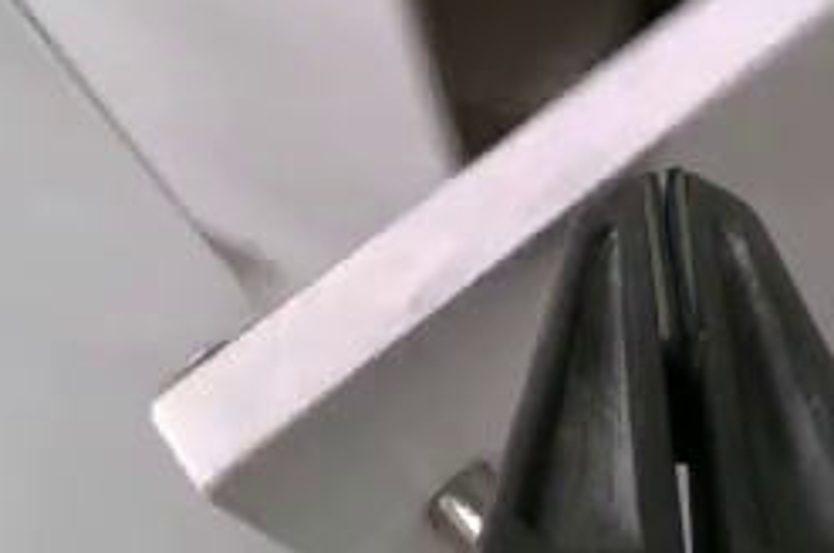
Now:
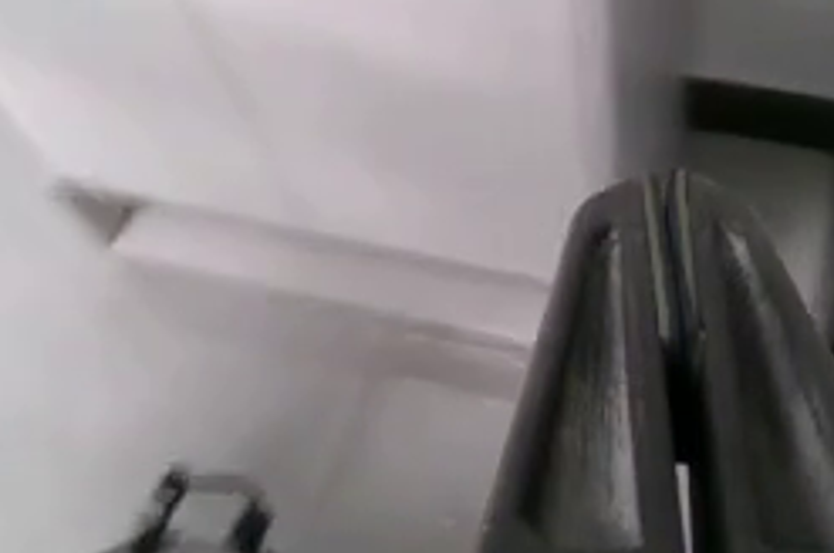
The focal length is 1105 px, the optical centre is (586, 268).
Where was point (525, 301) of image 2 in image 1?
out of view
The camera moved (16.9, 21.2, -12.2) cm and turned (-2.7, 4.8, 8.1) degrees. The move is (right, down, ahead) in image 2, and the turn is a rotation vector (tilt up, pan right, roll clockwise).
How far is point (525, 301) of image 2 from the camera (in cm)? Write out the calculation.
In image 1: out of view, so can't triangulate
Depth: about 96.0 cm
